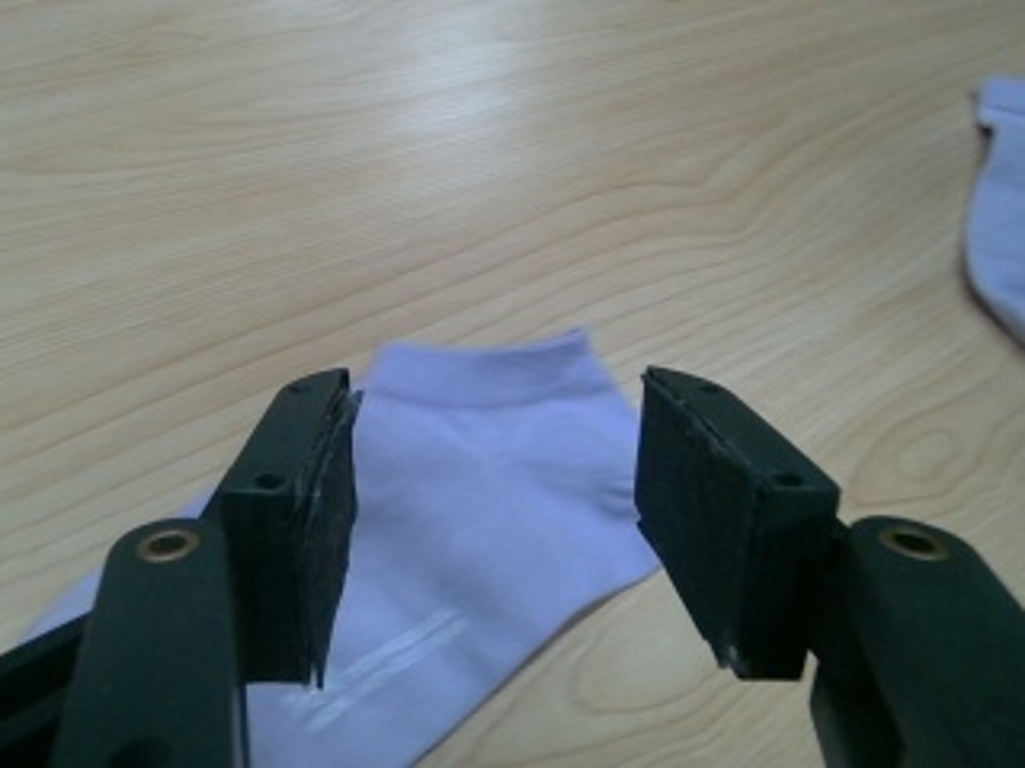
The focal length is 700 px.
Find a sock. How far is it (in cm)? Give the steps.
Position in the image: (498, 542)
Endpoints: (436, 351), (456, 725)
Size in pixels = sqrt((456 - 436)**2 + (725 - 351)**2) = 375 px
Actual size ~ 9.4 cm
Distance from the camera = focal length * actual size / size in pixels = 700 * 9.4 / 375 = 17.5 cm
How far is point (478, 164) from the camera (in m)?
0.257
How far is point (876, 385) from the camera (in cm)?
21.5
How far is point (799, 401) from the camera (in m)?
0.209
